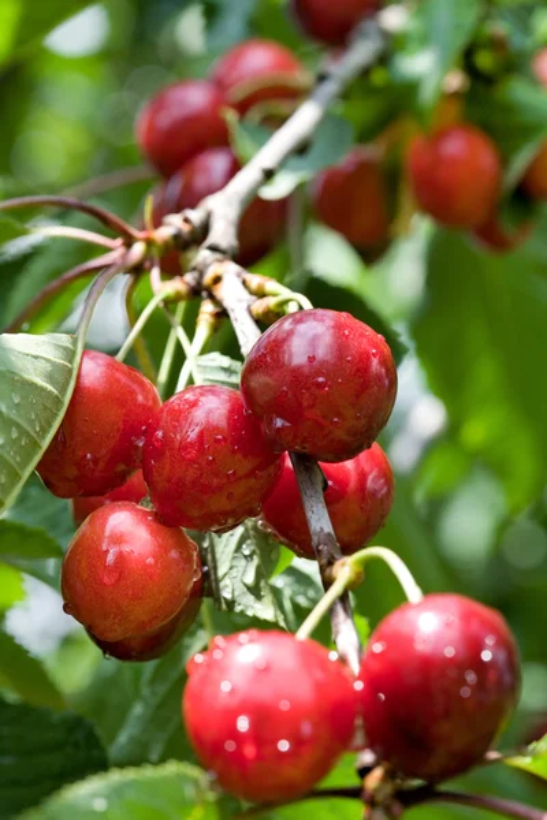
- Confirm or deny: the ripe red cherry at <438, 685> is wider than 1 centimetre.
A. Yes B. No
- A.
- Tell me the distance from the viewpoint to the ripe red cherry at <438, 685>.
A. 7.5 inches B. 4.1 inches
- A.
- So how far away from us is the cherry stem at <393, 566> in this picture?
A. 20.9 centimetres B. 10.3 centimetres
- A.
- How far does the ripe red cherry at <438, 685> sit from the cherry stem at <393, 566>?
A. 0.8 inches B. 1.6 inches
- A.
